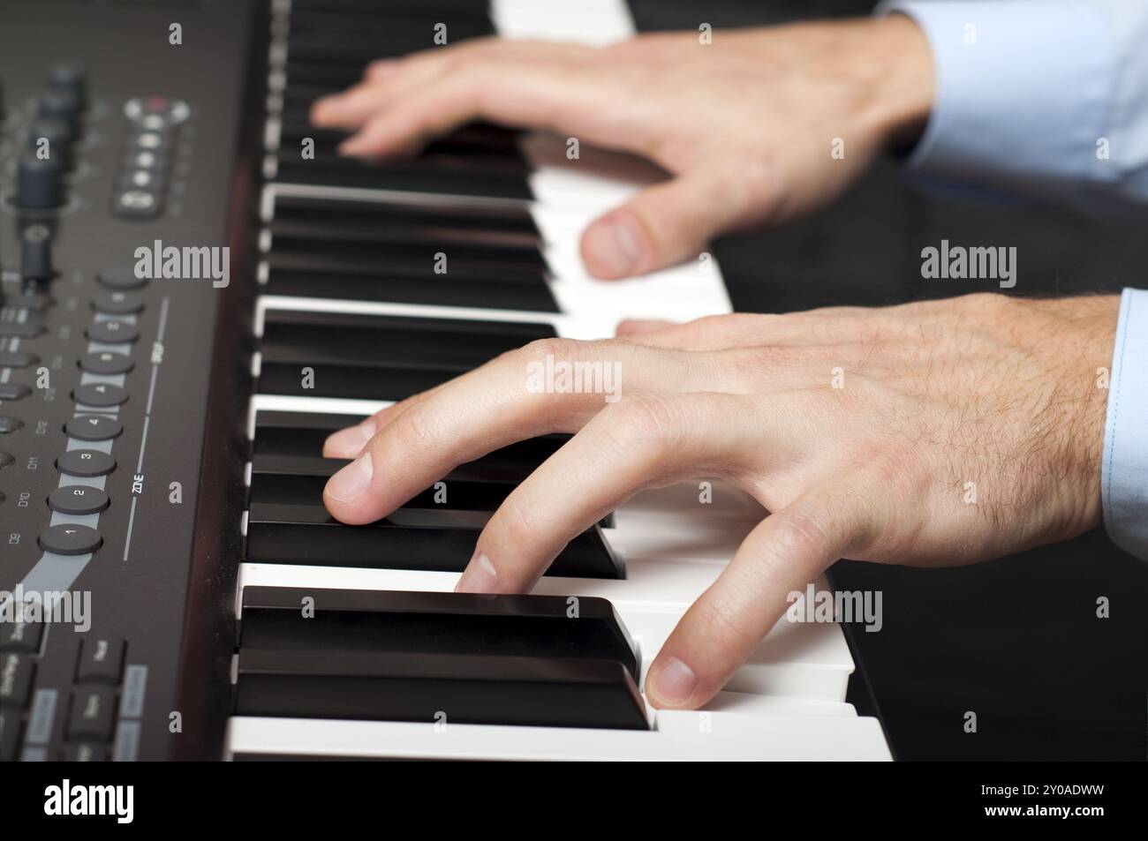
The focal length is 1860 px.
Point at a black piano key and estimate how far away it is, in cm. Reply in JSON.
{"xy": [439, 690], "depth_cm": 41.2}
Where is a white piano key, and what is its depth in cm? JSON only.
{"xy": [572, 740], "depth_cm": 40.7}
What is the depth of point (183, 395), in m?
0.486
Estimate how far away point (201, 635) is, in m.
0.416
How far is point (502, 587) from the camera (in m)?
0.440
